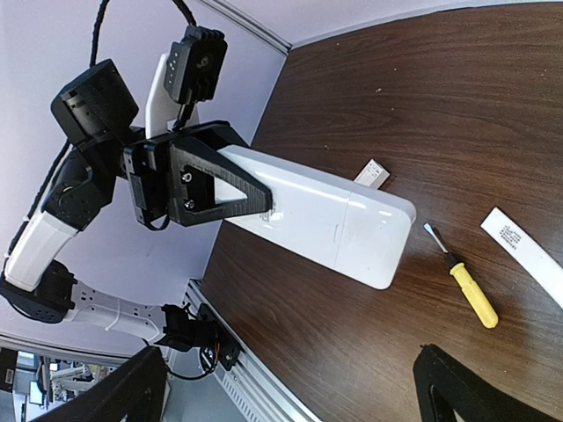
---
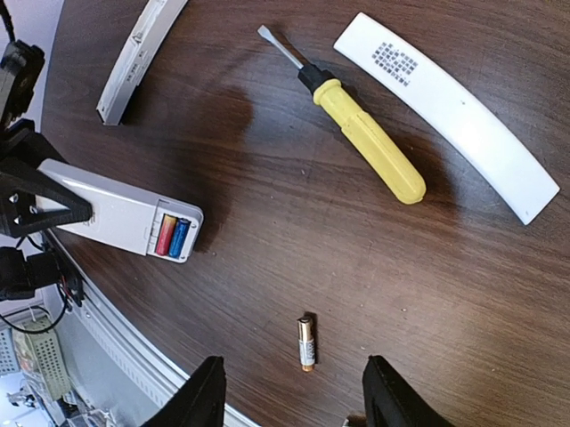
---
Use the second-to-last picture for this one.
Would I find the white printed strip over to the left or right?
Right.
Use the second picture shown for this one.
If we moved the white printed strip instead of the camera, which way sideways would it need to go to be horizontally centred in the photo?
Left.
